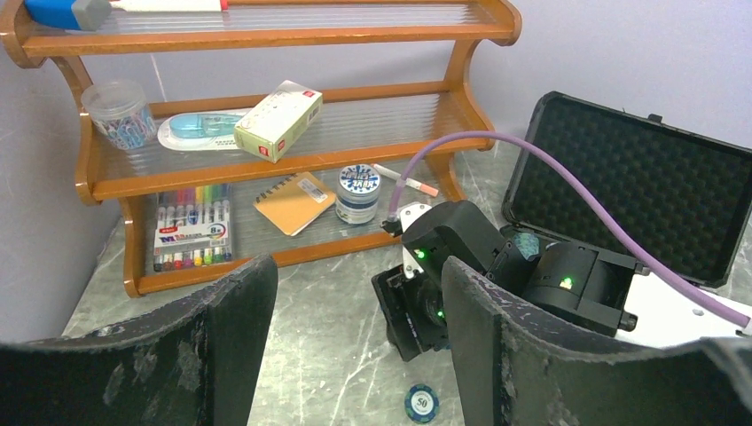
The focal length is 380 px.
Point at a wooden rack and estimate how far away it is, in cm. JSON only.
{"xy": [390, 21], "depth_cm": 42.3}
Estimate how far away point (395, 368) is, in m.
0.476
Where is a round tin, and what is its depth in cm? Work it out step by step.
Pixel: (358, 188)
Opposite edges: (337, 192), (378, 196)
Apparent size = √((378 − 337)² + (196 − 192)²) = 41 px
Real size ≈ 5.8 cm
Distance = focal length × real size / apparent size = 380 × 5.8 / 41 = 53.8 cm
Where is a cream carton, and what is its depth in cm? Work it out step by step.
Pixel: (270, 128)
Opposite edges: (259, 102), (298, 137)
Apparent size = √((298 − 259)² + (137 − 102)²) = 52 px
Real size ≈ 6.2 cm
Distance = focal length × real size / apparent size = 380 × 6.2 / 52 = 45.3 cm
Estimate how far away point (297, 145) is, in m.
0.475
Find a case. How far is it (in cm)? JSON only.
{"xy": [664, 175], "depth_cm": 57.0}
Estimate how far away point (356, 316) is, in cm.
51.2
